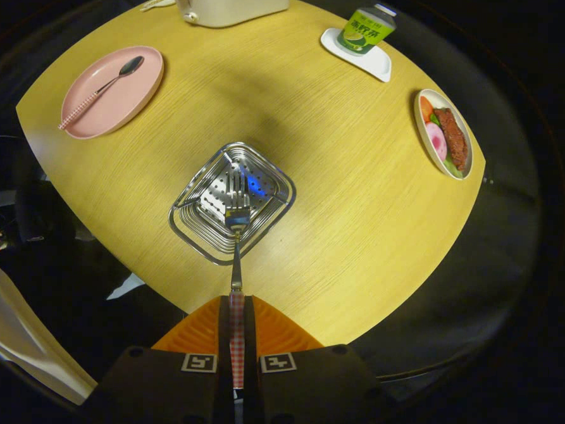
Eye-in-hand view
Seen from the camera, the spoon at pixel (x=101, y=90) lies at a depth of 7.2 in.
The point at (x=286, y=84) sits 9.6 in from the camera.
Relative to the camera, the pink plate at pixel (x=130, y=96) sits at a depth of 7.8 in.
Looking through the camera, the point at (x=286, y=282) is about 11.5 in away.
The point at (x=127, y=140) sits 8.7 in from the camera.
